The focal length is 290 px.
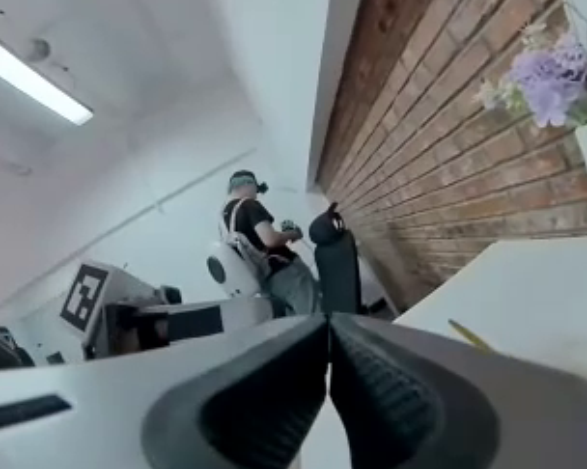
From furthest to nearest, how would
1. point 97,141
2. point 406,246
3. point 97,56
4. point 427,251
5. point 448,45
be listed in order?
point 97,141 > point 97,56 > point 406,246 > point 427,251 > point 448,45

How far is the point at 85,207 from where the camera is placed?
309.3 cm

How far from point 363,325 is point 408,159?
90.2 centimetres

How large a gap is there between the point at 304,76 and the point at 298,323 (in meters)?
1.011

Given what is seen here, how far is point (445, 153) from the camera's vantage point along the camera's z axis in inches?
26.66

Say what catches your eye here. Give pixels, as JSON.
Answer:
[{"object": "spoon handle", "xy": [474, 336]}]

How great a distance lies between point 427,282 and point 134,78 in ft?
10.156

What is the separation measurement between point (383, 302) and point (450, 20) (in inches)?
94.85

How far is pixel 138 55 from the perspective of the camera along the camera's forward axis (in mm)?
2229

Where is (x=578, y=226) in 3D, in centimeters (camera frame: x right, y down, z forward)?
(51.4, 1.2, 39.4)

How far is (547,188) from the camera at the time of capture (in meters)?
0.423

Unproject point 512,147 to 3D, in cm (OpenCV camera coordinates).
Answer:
(42.2, -15.3, 45.3)

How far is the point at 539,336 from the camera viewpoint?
0.322 m

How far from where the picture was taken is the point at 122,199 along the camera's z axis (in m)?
3.105

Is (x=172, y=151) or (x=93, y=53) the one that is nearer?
(x=93, y=53)

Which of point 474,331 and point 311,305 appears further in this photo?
point 311,305

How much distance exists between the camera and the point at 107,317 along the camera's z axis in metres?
0.208

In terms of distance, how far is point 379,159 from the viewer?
111.4 centimetres
